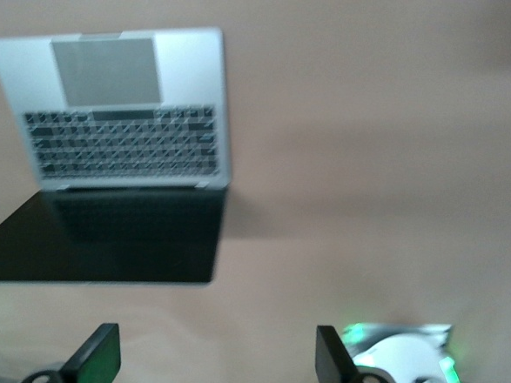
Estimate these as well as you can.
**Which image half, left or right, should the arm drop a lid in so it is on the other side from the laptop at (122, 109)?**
right

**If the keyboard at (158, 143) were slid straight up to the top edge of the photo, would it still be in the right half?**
no

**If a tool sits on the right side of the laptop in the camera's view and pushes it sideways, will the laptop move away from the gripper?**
yes

